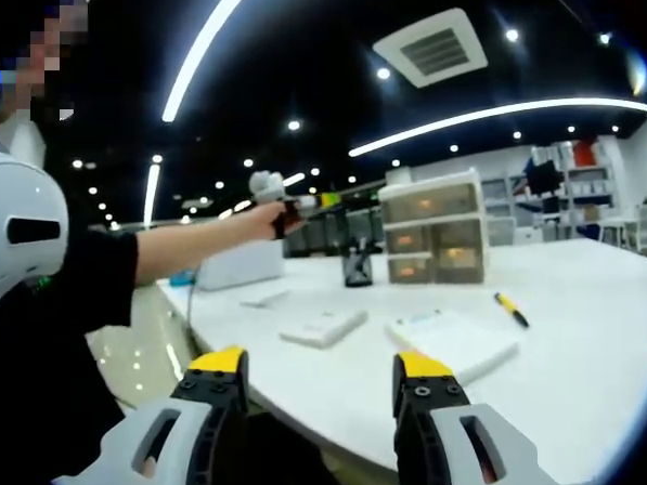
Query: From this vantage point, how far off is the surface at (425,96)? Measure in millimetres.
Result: 2600 millimetres
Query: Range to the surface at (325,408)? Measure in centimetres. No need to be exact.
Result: 14 centimetres
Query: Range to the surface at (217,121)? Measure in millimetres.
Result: 2791 millimetres
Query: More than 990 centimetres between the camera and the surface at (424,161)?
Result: no
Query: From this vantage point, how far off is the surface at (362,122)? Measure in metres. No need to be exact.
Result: 3.43 metres
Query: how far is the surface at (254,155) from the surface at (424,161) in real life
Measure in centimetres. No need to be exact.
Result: 393 centimetres
